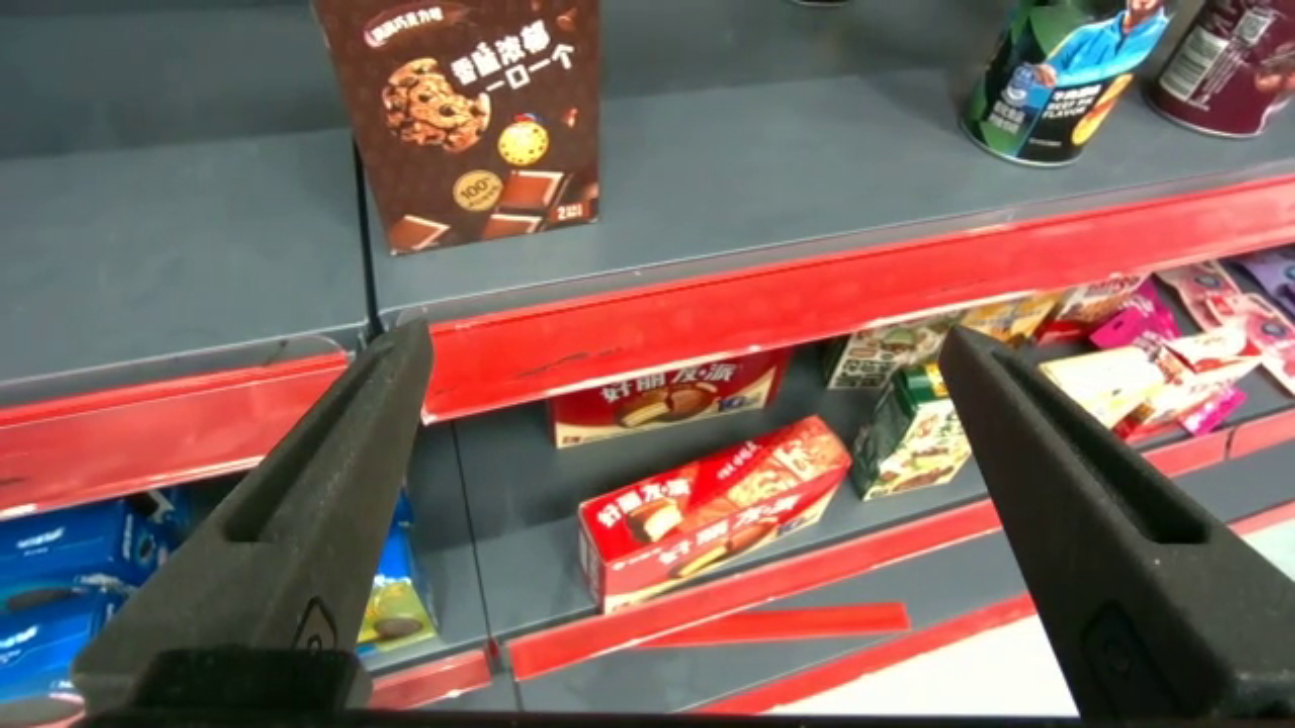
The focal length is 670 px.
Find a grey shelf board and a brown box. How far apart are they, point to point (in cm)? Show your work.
Grey shelf board: pixel (790, 154), depth ~ 35.5 cm
Brown box: pixel (466, 71), depth ~ 23.7 cm
Gap in the image plane ~ 14.2 cm
Depth gap = 35.5 - 23.7 = 11.8 cm
Distance = sqrt(gap in the image plane**2 + depth gap**2) = sqrt(14.2**2 + 11.8**2) = 18.5 cm
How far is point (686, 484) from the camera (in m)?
0.58
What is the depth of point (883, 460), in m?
0.72
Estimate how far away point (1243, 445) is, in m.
0.90
